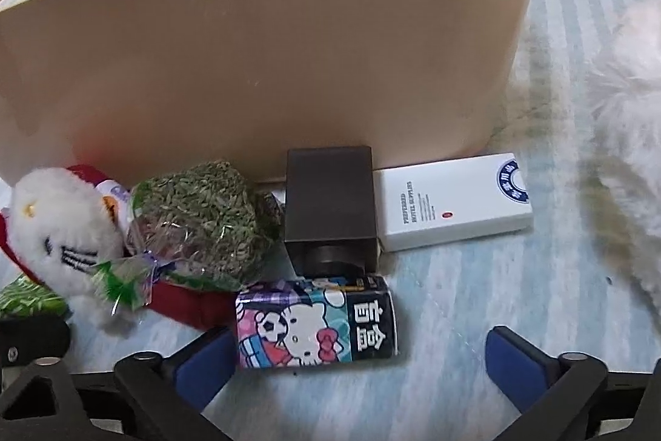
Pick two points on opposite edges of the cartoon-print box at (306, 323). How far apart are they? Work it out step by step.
Physical size ≈ 5.1 cm
Endpoints: (236, 329), (395, 317)
Size in the image = √((395 − 236)² + (329 − 317)²) = 159 px
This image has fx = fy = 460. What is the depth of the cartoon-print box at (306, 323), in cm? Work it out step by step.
Distance from the camera = focal length × physical size / size in the image = 460 × 5.1 / 159 = 14.8 cm
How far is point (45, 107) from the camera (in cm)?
14.0
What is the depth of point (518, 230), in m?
0.178
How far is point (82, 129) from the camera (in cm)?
15.3
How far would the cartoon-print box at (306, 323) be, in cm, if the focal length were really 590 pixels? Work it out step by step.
Distance from the camera = focal length × physical size / size in the image = 590 × 5.1 / 159 = 18.9 cm
